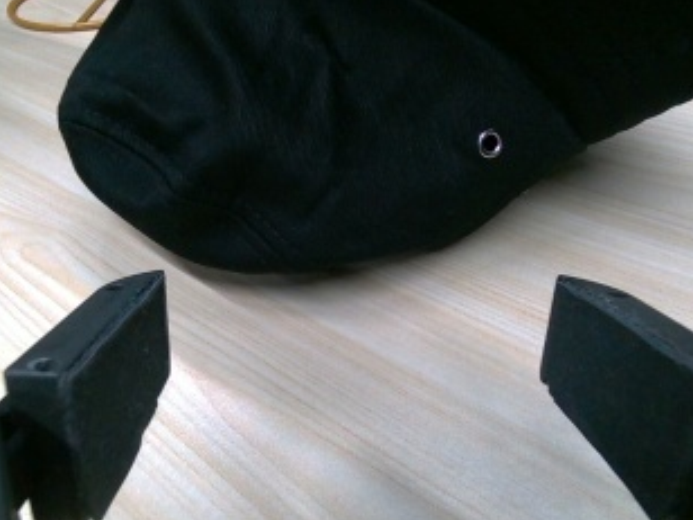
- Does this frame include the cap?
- yes
